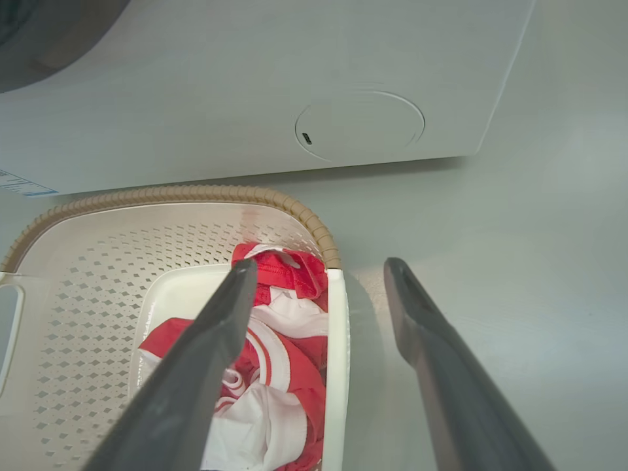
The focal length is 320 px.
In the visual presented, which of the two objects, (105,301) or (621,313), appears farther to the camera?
(105,301)

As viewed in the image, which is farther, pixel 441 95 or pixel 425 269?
pixel 425 269

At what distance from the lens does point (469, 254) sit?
324mm

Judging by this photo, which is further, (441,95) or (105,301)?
(105,301)

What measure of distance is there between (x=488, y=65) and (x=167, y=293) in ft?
1.26

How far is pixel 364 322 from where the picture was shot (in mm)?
328

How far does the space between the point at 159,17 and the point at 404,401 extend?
0.34 meters

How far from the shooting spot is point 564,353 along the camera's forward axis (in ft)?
0.88

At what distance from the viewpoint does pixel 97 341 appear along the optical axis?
328mm

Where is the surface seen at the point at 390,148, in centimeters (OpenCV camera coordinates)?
(7.4, -8.3, 31.4)

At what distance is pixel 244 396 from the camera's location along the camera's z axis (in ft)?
0.73

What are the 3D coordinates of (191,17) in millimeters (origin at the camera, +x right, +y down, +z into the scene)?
(-70, -124, 194)

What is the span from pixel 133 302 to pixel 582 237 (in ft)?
1.56

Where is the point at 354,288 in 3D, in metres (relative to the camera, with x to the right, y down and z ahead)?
(0.044, 0.057, 0.344)

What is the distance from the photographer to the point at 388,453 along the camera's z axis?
0.28m

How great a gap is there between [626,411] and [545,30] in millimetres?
428

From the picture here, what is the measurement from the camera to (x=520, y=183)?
334 millimetres

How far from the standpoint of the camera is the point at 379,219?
37.0cm

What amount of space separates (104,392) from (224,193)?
24.1 cm

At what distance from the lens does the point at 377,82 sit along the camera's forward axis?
23.6cm

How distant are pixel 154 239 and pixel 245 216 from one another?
0.397 feet
